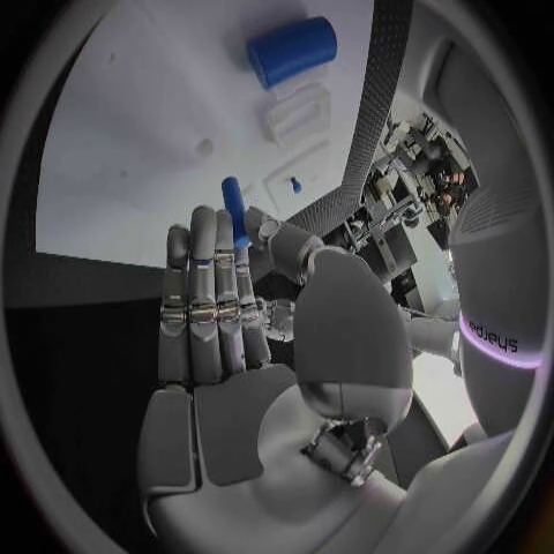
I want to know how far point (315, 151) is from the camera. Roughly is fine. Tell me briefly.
0.20 m from the camera.
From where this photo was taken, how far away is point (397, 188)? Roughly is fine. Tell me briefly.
1.18 m from the camera.
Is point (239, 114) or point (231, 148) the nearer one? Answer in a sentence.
The closer one is point (239, 114).
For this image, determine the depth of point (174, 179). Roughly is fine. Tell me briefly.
Around 0.13 m.
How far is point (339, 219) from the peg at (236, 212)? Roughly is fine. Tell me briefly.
0.59 m
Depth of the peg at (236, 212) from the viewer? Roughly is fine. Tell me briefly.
Estimated at 0.12 m.
